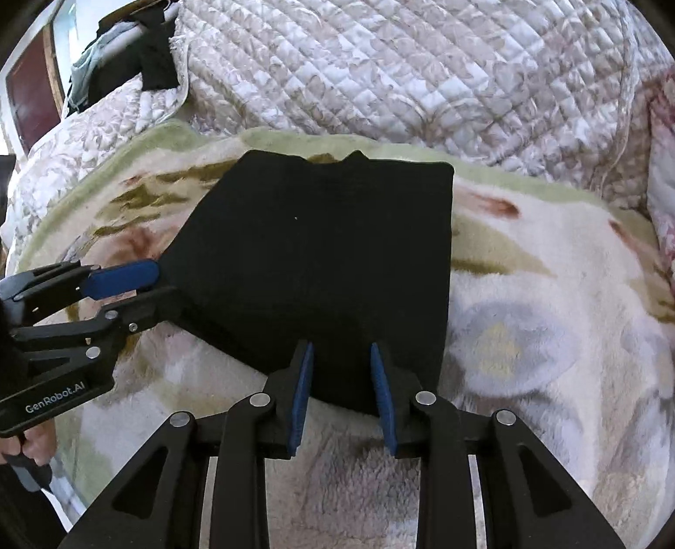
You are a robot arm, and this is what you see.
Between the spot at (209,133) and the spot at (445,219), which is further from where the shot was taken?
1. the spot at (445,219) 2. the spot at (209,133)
2. the spot at (209,133)
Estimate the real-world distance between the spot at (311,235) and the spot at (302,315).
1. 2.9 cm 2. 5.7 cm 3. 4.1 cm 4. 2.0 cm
2. 5.7 cm
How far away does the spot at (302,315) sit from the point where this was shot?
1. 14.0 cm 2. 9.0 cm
1. 14.0 cm
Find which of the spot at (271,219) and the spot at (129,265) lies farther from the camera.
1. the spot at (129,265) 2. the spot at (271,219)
2. the spot at (271,219)
